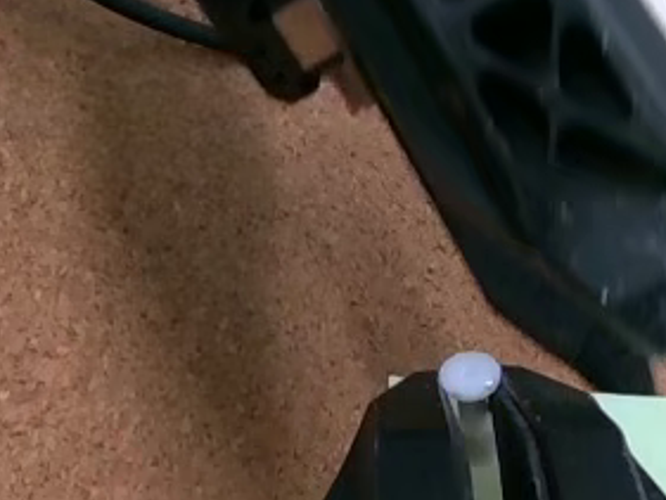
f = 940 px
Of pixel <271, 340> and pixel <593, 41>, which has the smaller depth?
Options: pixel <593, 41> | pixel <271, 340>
pixel <593, 41>

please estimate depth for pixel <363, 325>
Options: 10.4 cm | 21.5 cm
21.5 cm

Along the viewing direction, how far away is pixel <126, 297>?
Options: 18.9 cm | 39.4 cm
18.9 cm

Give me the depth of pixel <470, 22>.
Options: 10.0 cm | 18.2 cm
10.0 cm

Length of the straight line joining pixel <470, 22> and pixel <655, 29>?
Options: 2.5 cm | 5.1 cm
2.5 cm

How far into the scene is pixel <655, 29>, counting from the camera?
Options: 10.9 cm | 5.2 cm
10.9 cm

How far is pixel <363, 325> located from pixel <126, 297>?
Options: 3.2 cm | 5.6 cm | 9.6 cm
5.6 cm

